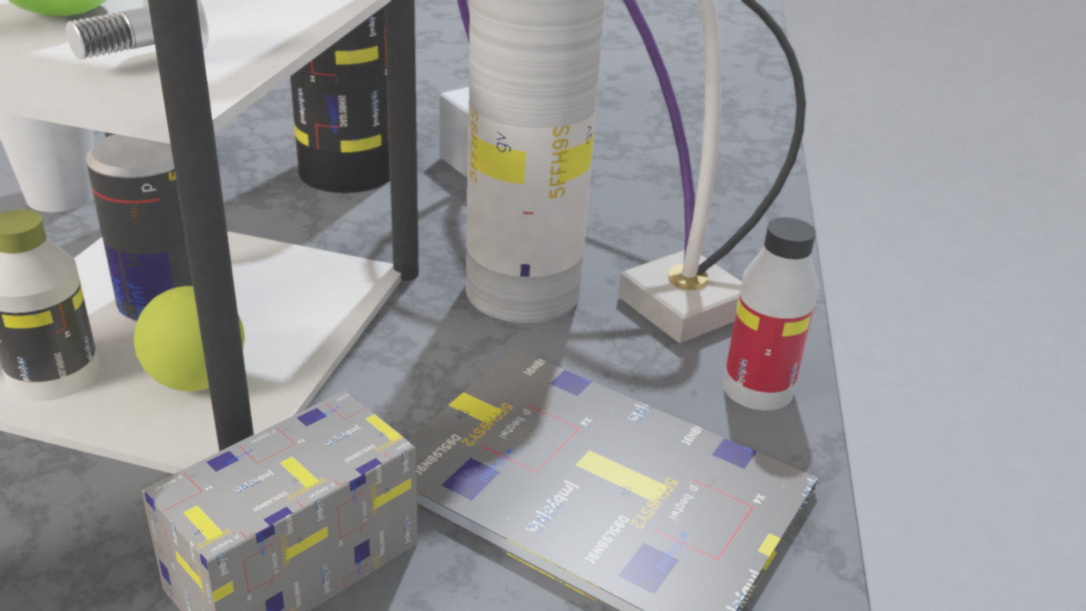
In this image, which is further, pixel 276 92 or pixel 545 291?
pixel 276 92

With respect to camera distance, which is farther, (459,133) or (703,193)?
(459,133)

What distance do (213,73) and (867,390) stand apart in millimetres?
1911

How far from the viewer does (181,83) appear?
0.460 m

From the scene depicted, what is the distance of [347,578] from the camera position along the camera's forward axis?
21.69 inches

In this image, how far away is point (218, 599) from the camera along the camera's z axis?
48.7cm

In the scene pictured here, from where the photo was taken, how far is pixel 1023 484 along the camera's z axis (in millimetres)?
2004

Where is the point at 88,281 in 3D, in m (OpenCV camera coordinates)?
(-0.335, -0.018, 0.771)

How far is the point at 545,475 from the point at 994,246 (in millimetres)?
2485

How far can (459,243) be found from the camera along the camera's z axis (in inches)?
33.82

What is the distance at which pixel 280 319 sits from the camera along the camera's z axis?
744mm

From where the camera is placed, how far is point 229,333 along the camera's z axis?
1.767ft

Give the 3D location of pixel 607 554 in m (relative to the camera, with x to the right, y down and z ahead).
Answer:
(0.035, 0.136, 0.569)

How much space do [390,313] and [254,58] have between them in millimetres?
250

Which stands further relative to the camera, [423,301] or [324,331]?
[423,301]

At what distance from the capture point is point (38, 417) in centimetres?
64.4

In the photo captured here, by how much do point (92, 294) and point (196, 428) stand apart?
0.182m
